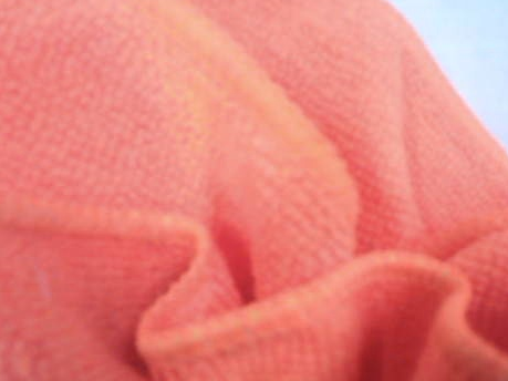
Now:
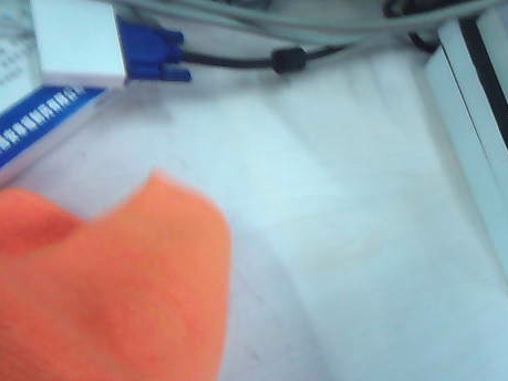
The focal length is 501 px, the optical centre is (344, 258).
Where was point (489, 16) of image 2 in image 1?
out of view
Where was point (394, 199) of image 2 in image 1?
out of view
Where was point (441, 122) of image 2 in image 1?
out of view
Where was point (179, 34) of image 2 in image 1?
out of view
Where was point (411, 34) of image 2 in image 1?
out of view
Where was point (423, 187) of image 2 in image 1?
out of view
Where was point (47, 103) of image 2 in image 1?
out of view
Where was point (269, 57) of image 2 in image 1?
out of view
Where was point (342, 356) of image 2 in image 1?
out of view
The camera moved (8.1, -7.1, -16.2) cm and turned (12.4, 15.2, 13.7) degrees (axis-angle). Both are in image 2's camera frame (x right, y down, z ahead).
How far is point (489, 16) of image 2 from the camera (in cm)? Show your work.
Match in image 1: out of view, so can't triangulate
Depth by eye ≈ 37.8 cm
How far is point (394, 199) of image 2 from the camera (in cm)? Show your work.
Match in image 1: out of view, so can't triangulate
Depth by eye ≈ 37.9 cm
